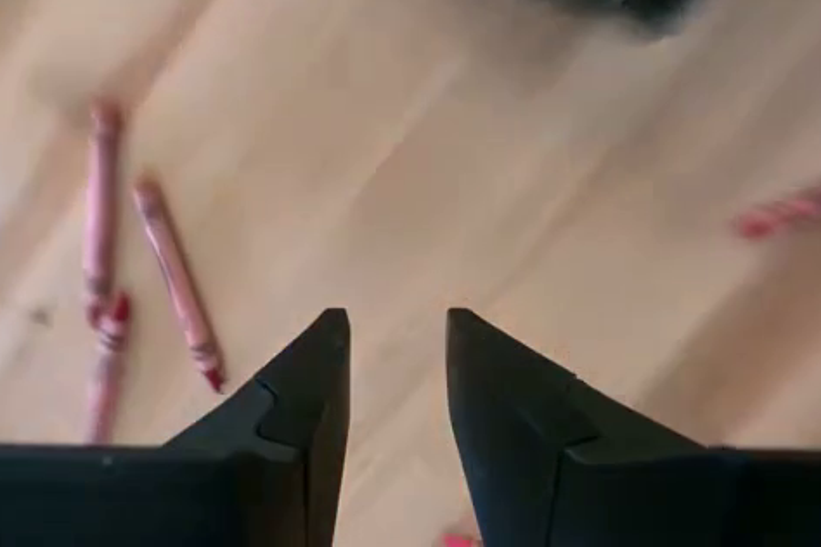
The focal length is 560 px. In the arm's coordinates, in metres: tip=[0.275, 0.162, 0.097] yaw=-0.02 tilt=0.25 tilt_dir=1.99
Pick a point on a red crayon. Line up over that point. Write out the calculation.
Red crayon: pixel (146, 191)
Spot straight below the gripper: (409, 253)
Error right in the picture ≈ -0.106 m
Error up in the picture ≈ 0.025 m
Picture right, in the arm's axes = (cos(yaw), sin(yaw)) = (cos(-0.02), sin(-0.02)) = (1.000, -0.020)
Picture up, in the arm's axes = (-sin(yaw), cos(yaw)) = (0.020, 1.000)
Move = error right × picture right + error up × picture up = -0.106 × (1.000, -0.020) + 0.025 × (0.020, 1.000) = (-0.105, 0.027) m
Goal = tip + move = (0.275, 0.162) + (-0.105, 0.027) = (0.170, 0.189) m
Distance to move = √((-0.105)² + 0.027²) = 0.108 m
Lined up to begin with (within 0.02 m)? 0.108 ≥ 0.02, so no
